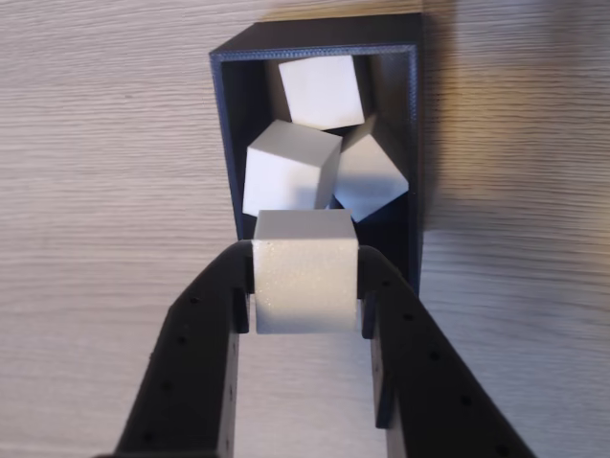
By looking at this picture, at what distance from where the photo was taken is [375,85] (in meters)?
0.15

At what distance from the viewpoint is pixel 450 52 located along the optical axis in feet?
0.48

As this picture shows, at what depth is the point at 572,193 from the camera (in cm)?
15.6

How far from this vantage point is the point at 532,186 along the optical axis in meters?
0.16

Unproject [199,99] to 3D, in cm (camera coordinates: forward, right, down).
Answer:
(16.3, -4.1, -5.1)

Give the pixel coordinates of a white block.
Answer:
(305, 284)

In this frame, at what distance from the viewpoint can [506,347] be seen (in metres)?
0.19

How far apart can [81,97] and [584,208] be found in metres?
0.23

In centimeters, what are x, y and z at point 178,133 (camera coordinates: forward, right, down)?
(16.8, -5.1, -3.8)

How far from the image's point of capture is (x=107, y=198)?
0.18m

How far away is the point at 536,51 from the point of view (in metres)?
0.14

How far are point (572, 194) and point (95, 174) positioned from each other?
0.21 meters

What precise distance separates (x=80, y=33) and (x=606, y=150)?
23.3 cm

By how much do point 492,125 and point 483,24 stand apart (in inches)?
1.58

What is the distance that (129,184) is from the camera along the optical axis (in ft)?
0.59

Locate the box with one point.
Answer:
(416, 143)
